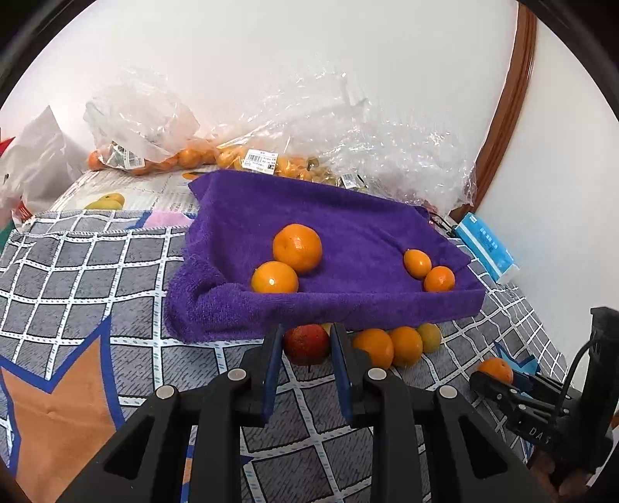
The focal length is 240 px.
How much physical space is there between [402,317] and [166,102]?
35.0 cm

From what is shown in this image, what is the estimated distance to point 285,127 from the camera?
0.36 metres

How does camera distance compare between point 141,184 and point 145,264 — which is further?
point 141,184

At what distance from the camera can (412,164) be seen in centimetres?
37.1

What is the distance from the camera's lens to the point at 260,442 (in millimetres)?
103

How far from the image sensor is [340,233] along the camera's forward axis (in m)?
0.30

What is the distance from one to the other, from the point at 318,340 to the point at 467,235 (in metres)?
0.47

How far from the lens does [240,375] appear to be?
7.3 cm

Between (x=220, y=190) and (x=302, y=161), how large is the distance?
0.653 feet

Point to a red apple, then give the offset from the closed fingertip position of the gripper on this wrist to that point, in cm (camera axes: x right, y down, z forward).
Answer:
(305, 344), offset (0.0, 0.0, -2.5)

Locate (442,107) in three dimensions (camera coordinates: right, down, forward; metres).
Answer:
(0.351, -0.412, 0.428)

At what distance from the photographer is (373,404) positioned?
6.6 centimetres

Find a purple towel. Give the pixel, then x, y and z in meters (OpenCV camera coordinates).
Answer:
[348,232], at (0.056, -0.048, 0.304)

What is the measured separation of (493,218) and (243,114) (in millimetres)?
727

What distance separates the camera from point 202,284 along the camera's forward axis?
12.2 cm

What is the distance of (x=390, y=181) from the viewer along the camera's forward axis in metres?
0.40

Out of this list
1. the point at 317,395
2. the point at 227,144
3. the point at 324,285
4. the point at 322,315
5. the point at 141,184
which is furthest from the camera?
the point at 227,144

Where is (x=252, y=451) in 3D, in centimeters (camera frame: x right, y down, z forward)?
(-2.8, 9.7, 9.7)

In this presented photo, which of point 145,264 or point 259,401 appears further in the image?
point 145,264
